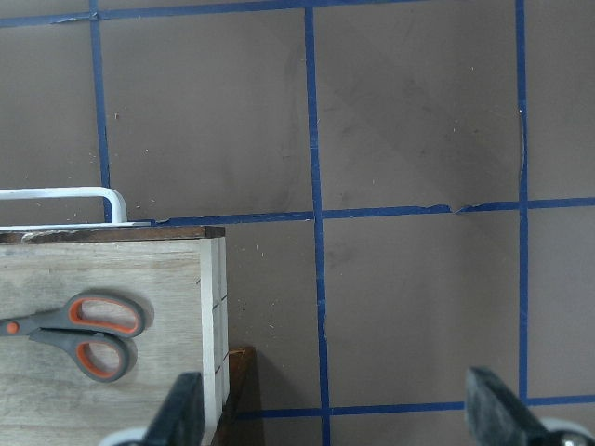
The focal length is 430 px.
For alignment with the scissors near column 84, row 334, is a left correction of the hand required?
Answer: Yes
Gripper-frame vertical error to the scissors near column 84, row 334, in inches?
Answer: Shift 2.5in down.
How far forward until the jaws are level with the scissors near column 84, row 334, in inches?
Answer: Something like 8.4in.
